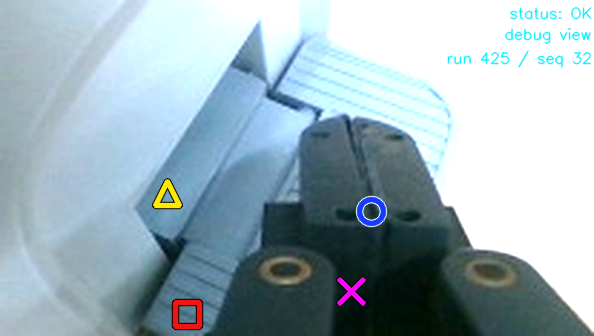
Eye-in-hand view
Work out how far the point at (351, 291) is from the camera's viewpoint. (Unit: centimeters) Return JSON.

{"estimate_cm": 7.7}

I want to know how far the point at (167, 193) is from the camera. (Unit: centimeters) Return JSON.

{"estimate_cm": 11.2}

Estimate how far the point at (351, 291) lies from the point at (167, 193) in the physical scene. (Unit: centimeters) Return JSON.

{"estimate_cm": 4.7}

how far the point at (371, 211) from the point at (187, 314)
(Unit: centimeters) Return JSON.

{"estimate_cm": 3.4}

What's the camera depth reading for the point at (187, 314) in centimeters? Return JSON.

{"estimate_cm": 9.4}

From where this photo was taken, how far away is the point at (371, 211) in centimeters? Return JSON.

{"estimate_cm": 8.0}

